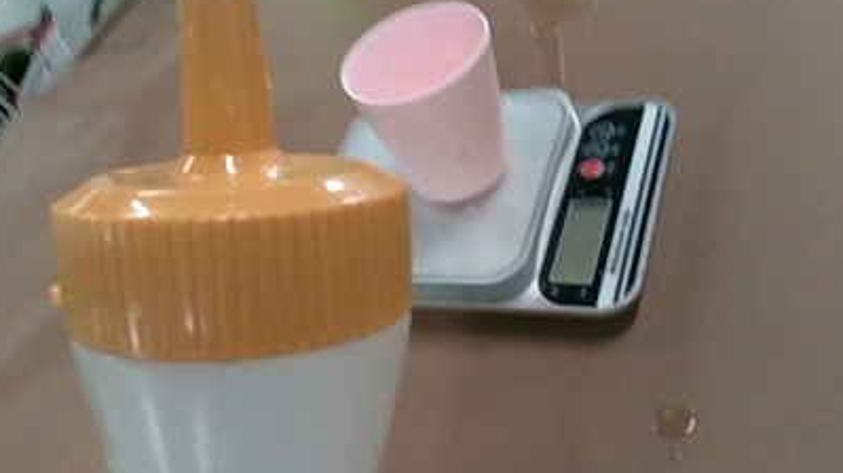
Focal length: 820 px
**Exceeds 5 in in width: the cup located at (419, 74)? True or false?**
False

**The cup located at (419, 74) — real length?**
4.0 in

**What distance is there between the translucent whitish squeeze bottle located at (235, 275) and the cup located at (419, 74)?**
13.4 in

**Give the depth of the scale located at (554, 243) relative to the camera.**
16.7 in

**What's the range from the camera to the cup located at (419, 74)?**
16.2 in

